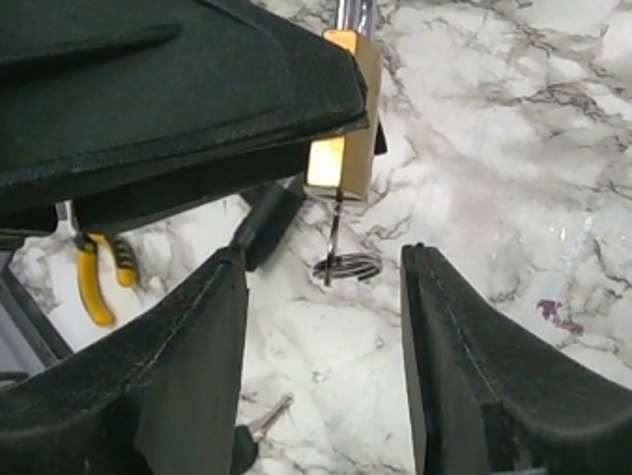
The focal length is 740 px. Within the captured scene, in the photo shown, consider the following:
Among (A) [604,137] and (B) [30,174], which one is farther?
(A) [604,137]

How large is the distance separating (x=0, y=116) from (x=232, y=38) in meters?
0.04

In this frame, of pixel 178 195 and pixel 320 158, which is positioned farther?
pixel 178 195

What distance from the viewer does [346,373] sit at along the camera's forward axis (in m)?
0.41

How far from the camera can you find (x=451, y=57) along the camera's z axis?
0.41m

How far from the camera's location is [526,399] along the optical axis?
7.4 cm

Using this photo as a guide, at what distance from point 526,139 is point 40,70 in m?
0.28

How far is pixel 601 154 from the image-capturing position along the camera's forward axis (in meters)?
0.34

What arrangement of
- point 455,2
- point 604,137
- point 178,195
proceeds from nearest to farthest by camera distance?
1. point 178,195
2. point 604,137
3. point 455,2

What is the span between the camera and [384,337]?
1.305ft

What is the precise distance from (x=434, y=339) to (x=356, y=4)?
0.07 m

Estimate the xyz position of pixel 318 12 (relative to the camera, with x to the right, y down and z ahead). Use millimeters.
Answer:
(2, -158, 504)

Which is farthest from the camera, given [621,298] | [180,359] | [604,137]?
[604,137]

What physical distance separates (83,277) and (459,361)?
550mm

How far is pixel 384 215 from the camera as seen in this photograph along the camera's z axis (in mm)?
417

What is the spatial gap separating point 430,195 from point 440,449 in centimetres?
31.2

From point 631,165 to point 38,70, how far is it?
0.896 feet

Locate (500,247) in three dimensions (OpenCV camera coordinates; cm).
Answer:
(9.2, 0.5, 36.2)

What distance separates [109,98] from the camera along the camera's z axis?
134mm

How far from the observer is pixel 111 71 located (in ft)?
0.44

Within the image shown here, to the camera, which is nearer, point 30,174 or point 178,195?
point 30,174

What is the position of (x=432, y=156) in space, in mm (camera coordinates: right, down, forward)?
(65, -45, 404)

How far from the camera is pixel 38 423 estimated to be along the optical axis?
0.07 meters
